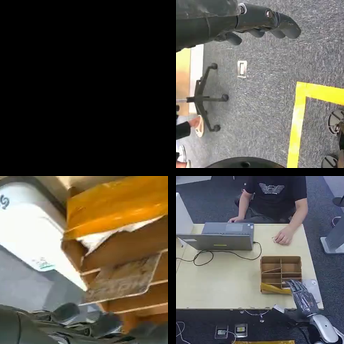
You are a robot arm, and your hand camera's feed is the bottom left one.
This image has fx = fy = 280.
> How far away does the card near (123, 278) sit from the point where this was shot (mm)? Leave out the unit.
201
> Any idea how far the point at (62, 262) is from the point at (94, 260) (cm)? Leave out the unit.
9.7
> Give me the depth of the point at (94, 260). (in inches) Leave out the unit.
9.5
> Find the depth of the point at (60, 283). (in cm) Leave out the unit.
150.5
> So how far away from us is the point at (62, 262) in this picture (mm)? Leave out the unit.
332
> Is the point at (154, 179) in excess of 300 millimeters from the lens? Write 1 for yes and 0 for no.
0
